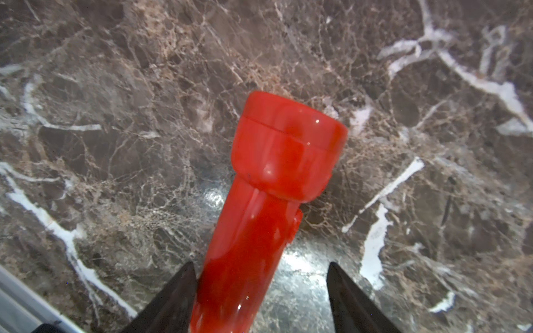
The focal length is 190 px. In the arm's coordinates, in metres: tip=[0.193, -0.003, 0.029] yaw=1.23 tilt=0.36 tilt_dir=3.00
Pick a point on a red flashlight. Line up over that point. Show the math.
Red flashlight: pixel (289, 141)
Spot straight below the gripper: (262, 270)
Offset right in the picture ≈ 0.011 m
Offset up in the picture ≈ 0.061 m
Picture right, in the arm's axes = (cos(yaw), sin(yaw)) = (cos(1.23), sin(1.23)) = (0.334, 0.942)
Picture up, in the arm's axes = (-sin(yaw), cos(yaw)) = (-0.942, 0.334)
Move = offset right × picture right + offset up × picture up = 0.011 × (0.334, 0.942) + 0.061 × (-0.942, 0.334) = (-0.054, 0.031) m
New position = tip + move = (0.193, -0.003) + (-0.054, 0.031) = (0.139, 0.028) m
Distance to move = √((-0.054)² + 0.031²) = 0.062 m
Lined up to begin with (within 0.02 m)? 0.062 ≥ 0.02, so no
